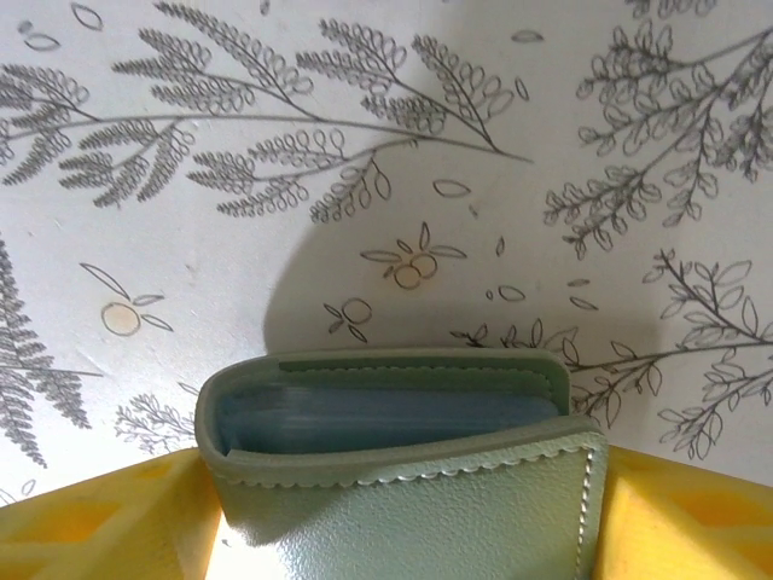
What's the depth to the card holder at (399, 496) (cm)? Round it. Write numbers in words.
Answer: seven centimetres
